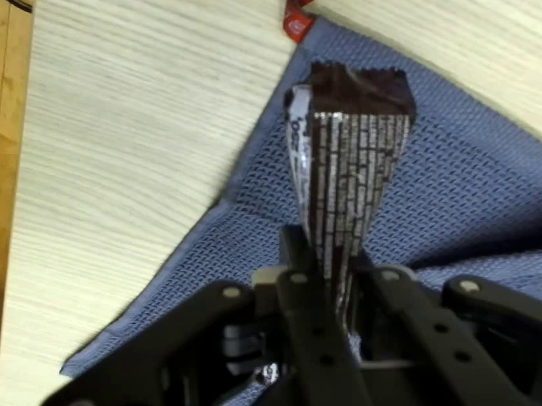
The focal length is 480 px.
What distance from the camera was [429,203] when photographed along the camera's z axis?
0.886 feet

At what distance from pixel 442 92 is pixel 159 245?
18.4cm

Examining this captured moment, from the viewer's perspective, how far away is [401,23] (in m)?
0.217

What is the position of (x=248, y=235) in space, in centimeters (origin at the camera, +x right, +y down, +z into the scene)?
(-1.3, 1.9, 28.0)

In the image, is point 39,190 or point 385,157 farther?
point 39,190

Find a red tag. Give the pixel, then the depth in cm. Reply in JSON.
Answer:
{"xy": [294, 22], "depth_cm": 21.1}

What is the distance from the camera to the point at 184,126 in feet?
0.819

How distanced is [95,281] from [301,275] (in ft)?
0.780

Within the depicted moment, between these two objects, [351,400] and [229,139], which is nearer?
[351,400]

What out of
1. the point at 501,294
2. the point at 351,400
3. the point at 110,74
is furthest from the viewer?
the point at 110,74

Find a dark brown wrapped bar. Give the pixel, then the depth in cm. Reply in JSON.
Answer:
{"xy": [361, 153], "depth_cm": 12.7}

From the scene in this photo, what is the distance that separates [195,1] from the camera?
21.3cm

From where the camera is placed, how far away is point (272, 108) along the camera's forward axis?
0.785 feet

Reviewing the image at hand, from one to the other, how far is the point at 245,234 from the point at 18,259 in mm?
161

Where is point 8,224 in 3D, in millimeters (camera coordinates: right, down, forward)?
(-737, 61, 1285)

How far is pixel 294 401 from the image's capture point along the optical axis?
8.5cm

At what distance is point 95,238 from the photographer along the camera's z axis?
29.8 cm

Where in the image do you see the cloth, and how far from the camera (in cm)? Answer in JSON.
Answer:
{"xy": [448, 172], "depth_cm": 25.8}

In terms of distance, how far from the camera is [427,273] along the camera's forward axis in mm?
286

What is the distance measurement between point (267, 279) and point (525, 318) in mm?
63
